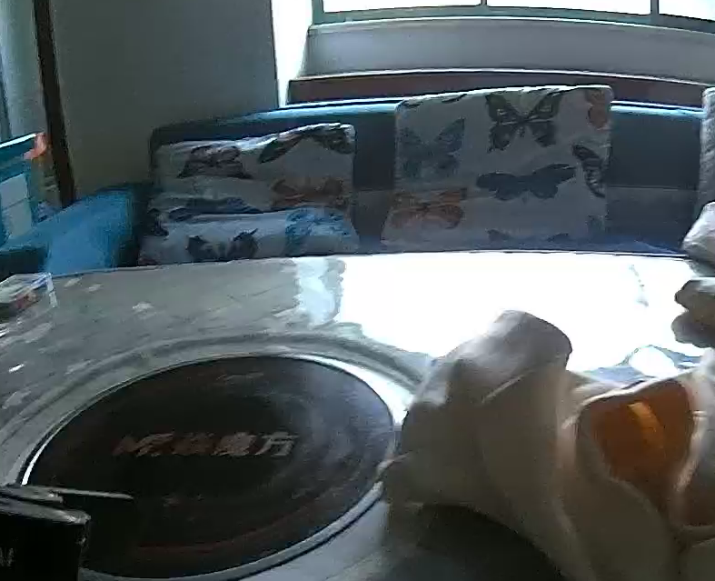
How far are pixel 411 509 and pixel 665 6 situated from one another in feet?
9.21

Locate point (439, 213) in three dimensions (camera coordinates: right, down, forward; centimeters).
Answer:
(21.9, -21.5, 184.1)

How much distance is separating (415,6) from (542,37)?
527 millimetres

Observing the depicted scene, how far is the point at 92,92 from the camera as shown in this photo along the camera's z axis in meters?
2.13

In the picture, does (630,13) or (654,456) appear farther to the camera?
(630,13)

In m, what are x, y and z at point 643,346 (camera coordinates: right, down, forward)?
(0.203, 0.034, 0.452)

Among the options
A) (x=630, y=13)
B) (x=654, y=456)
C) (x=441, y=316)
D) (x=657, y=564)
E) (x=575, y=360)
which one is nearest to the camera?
(x=657, y=564)

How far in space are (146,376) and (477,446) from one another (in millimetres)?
285

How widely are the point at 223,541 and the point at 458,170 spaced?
164.8 cm

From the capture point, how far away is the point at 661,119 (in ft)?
6.02

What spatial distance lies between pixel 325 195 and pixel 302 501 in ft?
5.39

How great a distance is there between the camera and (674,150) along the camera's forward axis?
1.84m

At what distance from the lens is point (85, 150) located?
2.20 m

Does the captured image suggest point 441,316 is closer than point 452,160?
Yes

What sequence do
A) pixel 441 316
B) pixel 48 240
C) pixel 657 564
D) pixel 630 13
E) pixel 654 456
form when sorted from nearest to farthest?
pixel 657 564 → pixel 654 456 → pixel 441 316 → pixel 48 240 → pixel 630 13

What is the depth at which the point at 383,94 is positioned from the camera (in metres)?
2.25

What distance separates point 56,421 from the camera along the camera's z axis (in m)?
0.43

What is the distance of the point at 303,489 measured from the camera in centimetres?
33.6

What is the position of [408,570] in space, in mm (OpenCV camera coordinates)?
(21, 118, 268)

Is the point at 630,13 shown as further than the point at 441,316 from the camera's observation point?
Yes

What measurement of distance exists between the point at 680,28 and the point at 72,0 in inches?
89.95

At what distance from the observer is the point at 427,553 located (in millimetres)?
277

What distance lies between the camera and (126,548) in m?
0.30
